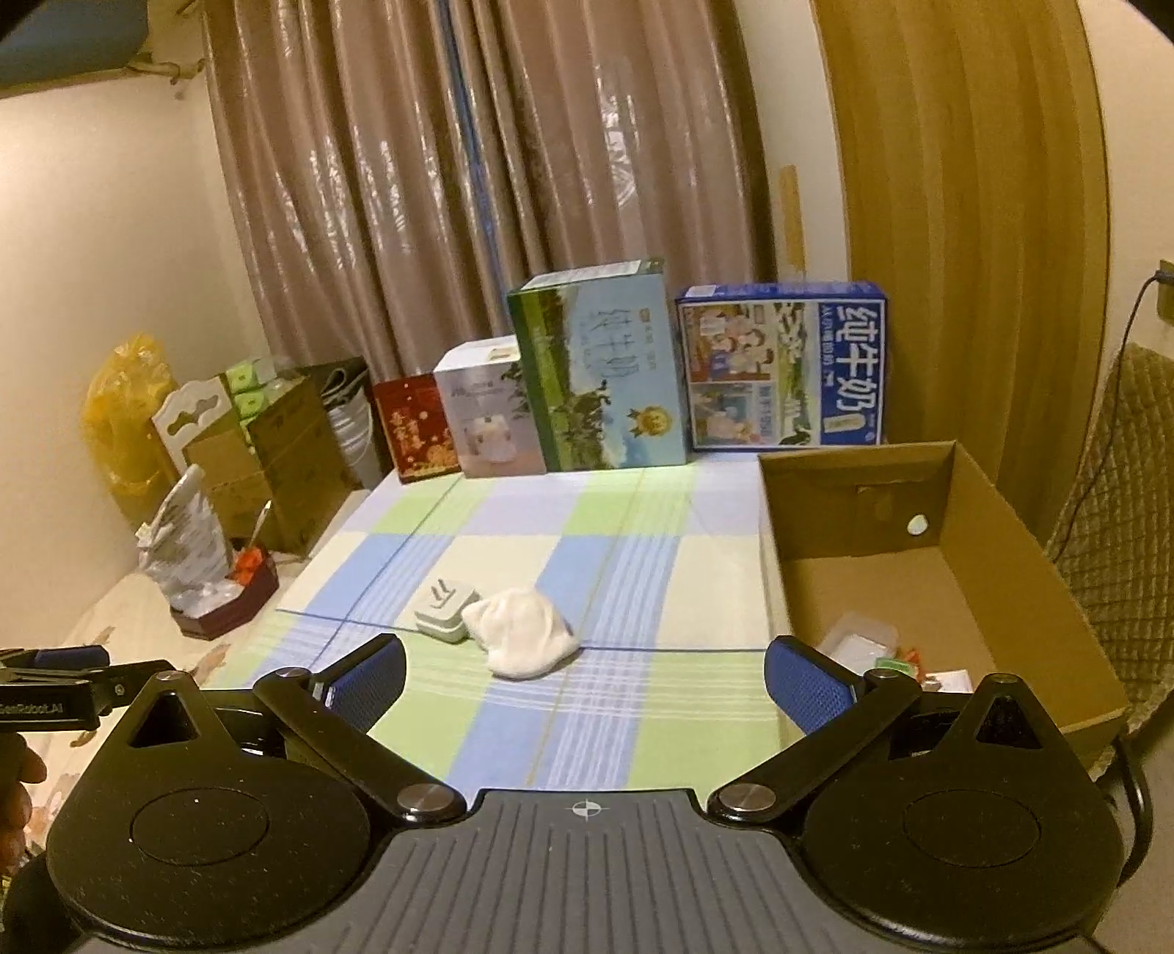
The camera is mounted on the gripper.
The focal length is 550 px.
1. Is the white cloth @ [519, 627] narrow enough to fit between gripper fingers that open to 1.3 inches?
1: No
2: Yes
1: No
2. Is the white cloth @ [519, 627] supposed to come closer to the camera or go farther from the camera to get to the red packet?
1: farther
2: closer
1: farther
